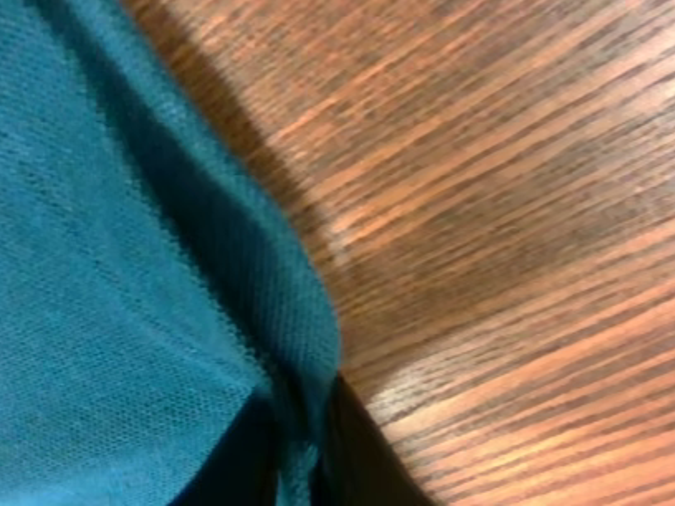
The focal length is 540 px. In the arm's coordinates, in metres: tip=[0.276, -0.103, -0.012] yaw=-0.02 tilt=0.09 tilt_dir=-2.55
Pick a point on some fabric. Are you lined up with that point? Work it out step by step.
Fabric: pixel (52, 298)
Spot straight below the gripper: (302, 398)
Offset right in the image ≈ -0.041 m
Offset up in the image ≈ 0.020 m
Image right, in the arm's axes = (cos(yaw), sin(yaw)) = (cos(-0.02), sin(-0.02)) = (1.000, -0.020)
Image up, in the arm's axes = (-sin(yaw), cos(yaw)) = (0.020, 1.000)
Move = offset right × image right + offset up × image up = -0.041 × (1.000, -0.020) + 0.020 × (0.020, 1.000) = (-0.041, 0.021) m
New position = tip + move = (0.276, -0.103) + (-0.041, 0.021) = (0.235, -0.082) m
Length of the move = √((-0.041)² + 0.021²) = 0.046 m
Lined up (within 0.02 m)? 0.046 ≥ 0.02, so no
